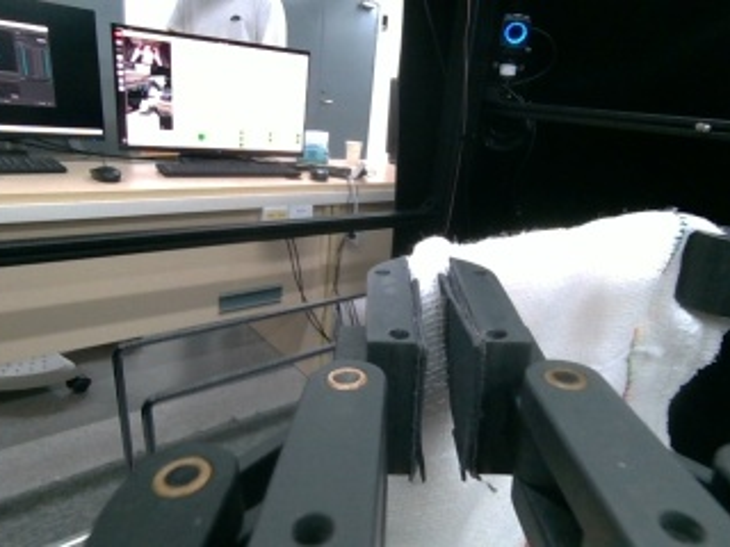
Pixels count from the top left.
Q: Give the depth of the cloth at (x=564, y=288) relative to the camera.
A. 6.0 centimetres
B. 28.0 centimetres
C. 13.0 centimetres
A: C
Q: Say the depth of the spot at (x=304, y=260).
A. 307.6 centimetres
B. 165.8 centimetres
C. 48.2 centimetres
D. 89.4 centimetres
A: B
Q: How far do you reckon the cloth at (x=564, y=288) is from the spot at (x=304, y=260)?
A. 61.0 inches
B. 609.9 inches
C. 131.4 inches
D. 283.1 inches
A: A
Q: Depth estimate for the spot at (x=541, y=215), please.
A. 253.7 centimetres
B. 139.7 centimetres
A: B
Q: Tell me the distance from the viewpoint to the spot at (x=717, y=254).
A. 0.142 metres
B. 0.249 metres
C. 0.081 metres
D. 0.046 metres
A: A
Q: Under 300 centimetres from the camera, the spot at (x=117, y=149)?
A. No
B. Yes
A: B
